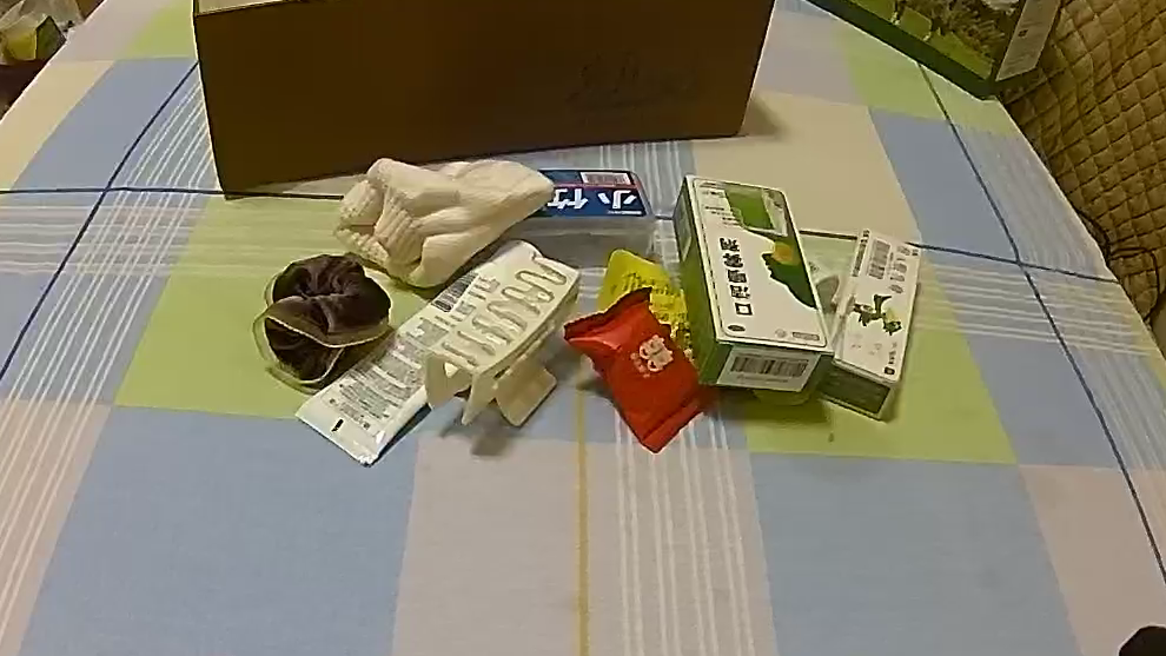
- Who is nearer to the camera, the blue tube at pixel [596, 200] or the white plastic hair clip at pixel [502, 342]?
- the white plastic hair clip
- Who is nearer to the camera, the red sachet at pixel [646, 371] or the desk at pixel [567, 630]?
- the desk
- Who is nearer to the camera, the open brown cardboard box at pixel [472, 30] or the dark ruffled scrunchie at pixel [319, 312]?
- the dark ruffled scrunchie
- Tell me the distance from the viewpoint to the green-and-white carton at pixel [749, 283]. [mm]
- 384 mm
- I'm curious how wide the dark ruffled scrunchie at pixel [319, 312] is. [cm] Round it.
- 6 cm
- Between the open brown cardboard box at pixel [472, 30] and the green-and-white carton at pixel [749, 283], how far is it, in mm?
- 210 mm
